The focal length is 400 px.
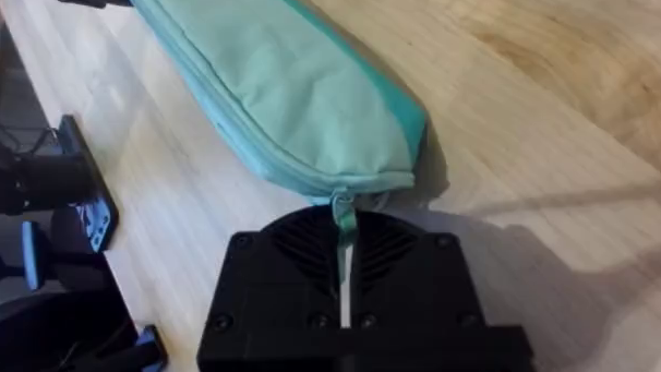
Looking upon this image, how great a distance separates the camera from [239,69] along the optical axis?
0.688ft

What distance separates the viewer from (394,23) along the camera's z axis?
237mm

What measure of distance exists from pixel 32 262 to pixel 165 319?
1256 millimetres

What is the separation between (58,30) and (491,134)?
0.655m

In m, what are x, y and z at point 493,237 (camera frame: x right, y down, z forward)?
(0.085, 0.027, 0.206)

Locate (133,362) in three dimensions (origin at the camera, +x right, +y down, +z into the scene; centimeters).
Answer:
(-20.1, 18.0, 41.6)

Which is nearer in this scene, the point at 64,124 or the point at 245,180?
the point at 245,180

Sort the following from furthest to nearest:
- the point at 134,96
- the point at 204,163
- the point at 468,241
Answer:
1. the point at 134,96
2. the point at 204,163
3. the point at 468,241

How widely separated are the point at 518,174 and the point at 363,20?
0.442 feet

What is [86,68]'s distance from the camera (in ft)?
1.751

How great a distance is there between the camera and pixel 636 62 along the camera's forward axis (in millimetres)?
165

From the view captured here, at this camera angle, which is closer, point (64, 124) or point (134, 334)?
point (134, 334)

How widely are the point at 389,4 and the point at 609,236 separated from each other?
171mm

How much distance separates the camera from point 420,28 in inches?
8.93

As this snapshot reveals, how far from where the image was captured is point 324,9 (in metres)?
0.271

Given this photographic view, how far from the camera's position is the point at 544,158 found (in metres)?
0.189

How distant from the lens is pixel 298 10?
0.230 metres

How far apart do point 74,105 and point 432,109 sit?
54.0 cm

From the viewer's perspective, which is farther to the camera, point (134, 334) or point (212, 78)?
point (134, 334)

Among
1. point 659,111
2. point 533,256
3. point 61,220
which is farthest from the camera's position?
point 61,220

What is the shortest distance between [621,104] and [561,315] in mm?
100

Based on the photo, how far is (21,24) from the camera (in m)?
0.707

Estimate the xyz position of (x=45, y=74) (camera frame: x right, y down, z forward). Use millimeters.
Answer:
(-448, -176, 636)
